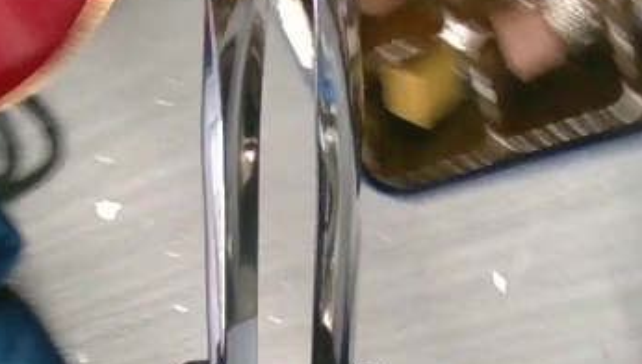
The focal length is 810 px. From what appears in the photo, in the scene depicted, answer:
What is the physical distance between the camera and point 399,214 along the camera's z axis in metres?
0.349

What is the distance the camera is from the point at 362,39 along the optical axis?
280mm

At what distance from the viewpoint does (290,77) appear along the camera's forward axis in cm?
32.7

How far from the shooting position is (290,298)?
385 millimetres

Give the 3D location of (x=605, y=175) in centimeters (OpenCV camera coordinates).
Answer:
(11.1, -0.2, 32.1)

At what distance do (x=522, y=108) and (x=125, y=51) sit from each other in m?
0.165

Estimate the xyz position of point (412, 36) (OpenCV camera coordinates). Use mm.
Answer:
(30, -47, 273)

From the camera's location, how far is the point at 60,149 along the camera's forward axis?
0.369m

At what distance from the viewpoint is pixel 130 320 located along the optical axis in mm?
416

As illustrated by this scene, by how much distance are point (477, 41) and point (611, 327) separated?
16.0 centimetres

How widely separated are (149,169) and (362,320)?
4.83 inches

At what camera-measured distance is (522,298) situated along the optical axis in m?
0.357

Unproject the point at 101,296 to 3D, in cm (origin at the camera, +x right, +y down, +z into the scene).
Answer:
(-11.5, 6.0, 41.0)

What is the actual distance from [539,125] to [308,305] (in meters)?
0.162

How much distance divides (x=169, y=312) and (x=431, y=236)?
14.4 cm

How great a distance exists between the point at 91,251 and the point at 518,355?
0.702 ft

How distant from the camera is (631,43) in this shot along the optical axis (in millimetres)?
254

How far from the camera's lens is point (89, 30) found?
0.309m
